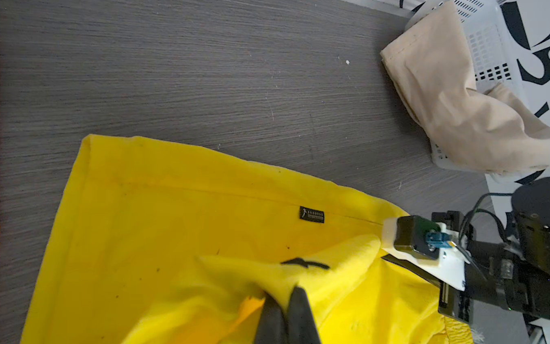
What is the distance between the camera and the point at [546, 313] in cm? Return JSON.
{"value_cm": 23.5}

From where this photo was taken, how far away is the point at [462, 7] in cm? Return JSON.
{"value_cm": 53.1}

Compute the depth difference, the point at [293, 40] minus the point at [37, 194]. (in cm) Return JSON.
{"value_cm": 16.0}

